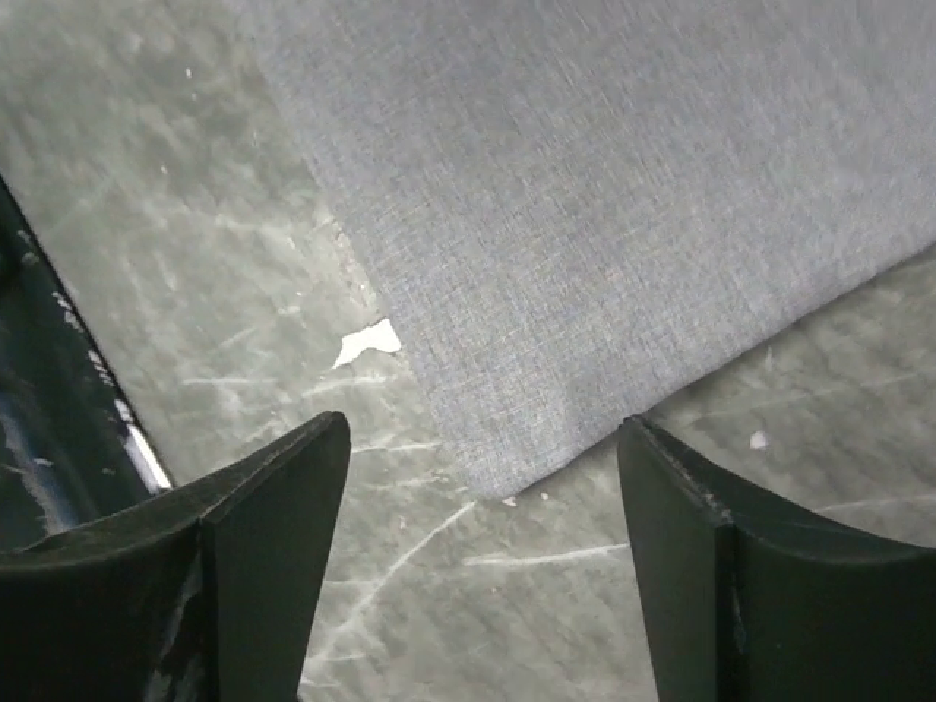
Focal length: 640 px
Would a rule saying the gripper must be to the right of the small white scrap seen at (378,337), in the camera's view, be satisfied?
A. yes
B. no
A.
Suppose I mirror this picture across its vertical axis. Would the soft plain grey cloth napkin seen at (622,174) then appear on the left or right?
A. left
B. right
A.
